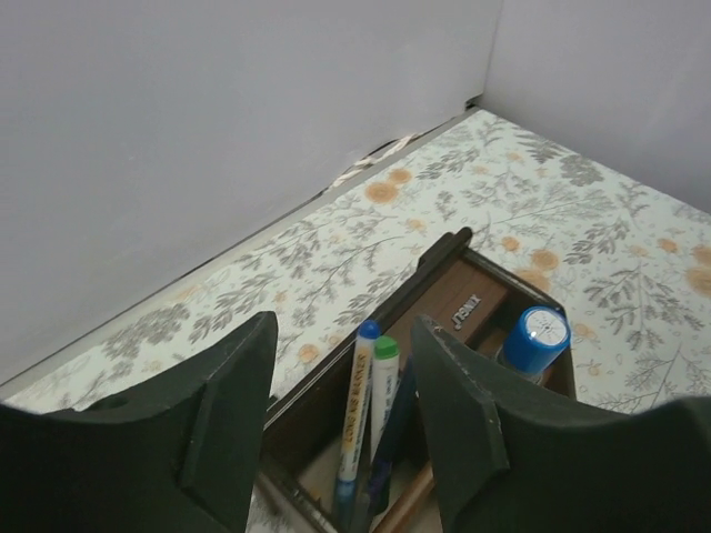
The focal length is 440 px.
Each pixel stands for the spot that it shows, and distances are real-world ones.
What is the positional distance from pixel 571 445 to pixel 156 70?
39.1 centimetres

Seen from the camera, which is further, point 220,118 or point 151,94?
point 220,118

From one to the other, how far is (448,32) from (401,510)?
22.37 inches

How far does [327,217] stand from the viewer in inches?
20.01

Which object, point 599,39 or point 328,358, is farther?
point 599,39

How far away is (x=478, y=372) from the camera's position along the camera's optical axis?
3.64 inches

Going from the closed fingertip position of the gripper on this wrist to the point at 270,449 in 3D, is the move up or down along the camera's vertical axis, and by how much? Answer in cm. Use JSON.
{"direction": "down", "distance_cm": 6.9}

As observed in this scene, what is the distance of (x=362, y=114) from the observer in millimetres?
549

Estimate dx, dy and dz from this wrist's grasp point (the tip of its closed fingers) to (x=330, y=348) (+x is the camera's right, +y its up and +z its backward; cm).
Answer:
(-1.3, -5.2, -24.7)

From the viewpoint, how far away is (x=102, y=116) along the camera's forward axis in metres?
0.337

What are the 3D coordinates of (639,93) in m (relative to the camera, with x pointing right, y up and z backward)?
(0.362, 0.219, -0.533)

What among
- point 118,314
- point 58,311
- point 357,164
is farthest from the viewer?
point 357,164

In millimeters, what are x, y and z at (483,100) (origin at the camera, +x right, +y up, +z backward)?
(223, 277, -706)

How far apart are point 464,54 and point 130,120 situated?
470 mm

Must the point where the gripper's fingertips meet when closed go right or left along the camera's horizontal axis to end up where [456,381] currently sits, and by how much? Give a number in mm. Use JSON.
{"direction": "right", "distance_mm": 24}

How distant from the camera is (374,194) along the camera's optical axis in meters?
0.533

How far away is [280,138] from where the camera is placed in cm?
47.7

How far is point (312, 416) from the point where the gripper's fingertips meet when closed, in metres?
0.104

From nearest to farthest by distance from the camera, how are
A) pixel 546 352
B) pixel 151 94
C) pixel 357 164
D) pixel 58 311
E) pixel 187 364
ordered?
1. pixel 187 364
2. pixel 546 352
3. pixel 151 94
4. pixel 58 311
5. pixel 357 164

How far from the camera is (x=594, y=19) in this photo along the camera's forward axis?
1.732 feet

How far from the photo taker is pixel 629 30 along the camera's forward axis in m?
0.509

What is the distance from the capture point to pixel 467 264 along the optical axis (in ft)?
0.944

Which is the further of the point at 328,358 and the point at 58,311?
the point at 58,311

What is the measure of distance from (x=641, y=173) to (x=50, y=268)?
2.280 ft

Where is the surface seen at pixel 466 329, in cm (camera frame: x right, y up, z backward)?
(7.0, -3.5, -25.6)

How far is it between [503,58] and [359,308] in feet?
1.537

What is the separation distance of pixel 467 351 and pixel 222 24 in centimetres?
36.5
